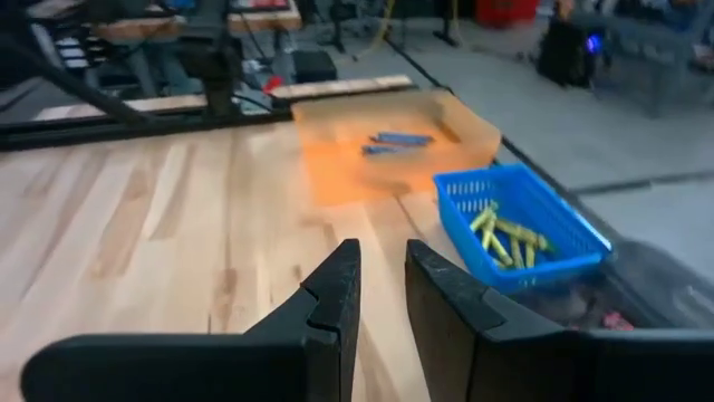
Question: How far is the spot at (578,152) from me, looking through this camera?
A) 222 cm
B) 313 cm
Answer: A

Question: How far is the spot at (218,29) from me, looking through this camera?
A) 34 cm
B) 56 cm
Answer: B

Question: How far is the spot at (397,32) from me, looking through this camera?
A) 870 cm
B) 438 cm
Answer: B

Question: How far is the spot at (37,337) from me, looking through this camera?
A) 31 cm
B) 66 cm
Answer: A

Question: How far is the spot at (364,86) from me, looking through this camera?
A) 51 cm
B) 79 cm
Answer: B

